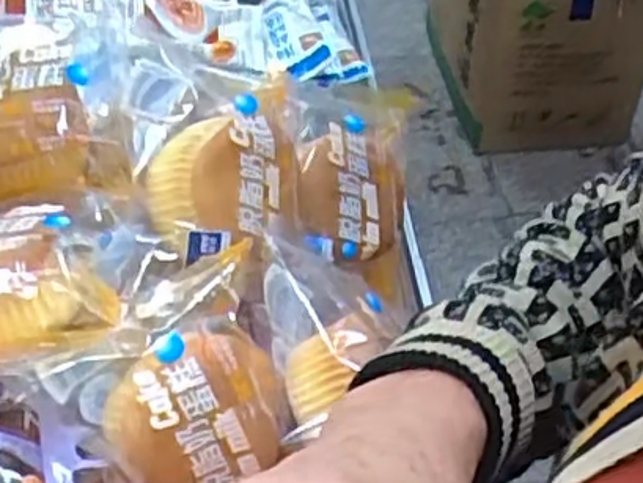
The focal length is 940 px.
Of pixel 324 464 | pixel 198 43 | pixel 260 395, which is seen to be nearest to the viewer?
pixel 324 464

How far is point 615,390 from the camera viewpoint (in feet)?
0.97

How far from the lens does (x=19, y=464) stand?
40.4 centimetres

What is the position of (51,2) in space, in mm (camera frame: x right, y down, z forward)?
(-168, -149, 595)

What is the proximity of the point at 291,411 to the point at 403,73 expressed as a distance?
70.43 inches

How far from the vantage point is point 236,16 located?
2.074ft

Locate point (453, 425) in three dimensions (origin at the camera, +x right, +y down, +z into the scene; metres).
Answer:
(0.041, 0.057, 0.289)

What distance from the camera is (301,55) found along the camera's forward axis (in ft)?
2.02

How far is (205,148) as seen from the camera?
0.42m

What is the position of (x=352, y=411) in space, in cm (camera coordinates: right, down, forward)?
(1.0, 5.3, 29.4)

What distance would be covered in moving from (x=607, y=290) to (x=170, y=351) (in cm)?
17.6

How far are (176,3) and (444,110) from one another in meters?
1.51

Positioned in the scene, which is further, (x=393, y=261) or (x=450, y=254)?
(x=450, y=254)

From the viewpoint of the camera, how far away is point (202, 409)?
37.1 cm

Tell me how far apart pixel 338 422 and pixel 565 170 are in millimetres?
1747

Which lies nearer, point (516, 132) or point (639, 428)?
point (639, 428)

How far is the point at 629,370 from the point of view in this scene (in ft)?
0.94

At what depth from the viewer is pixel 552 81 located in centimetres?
183.7

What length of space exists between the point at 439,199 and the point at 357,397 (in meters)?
1.59

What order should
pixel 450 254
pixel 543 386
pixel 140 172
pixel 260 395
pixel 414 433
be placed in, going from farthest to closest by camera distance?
pixel 450 254
pixel 140 172
pixel 260 395
pixel 543 386
pixel 414 433

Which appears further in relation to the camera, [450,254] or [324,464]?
[450,254]

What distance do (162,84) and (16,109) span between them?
66 millimetres

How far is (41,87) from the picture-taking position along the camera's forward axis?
437 millimetres
